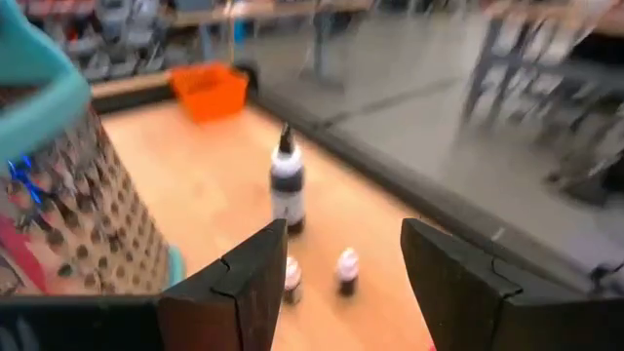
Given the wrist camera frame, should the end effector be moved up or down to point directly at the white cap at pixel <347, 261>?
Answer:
Should be down.
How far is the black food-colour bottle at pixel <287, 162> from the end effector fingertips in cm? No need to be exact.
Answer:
Looks like 19 centimeters.
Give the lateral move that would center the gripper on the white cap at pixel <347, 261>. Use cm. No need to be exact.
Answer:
2 centimeters right to line up with the white cap at pixel <347, 261>.
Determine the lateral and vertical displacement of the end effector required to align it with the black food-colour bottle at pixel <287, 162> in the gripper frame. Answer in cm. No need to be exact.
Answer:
To center the black food-colour bottle at pixel <287, 162> on the tool axis, the gripper moves 4 centimeters left and 3 centimeters down.
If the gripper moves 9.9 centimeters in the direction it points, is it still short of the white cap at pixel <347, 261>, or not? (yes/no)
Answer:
yes
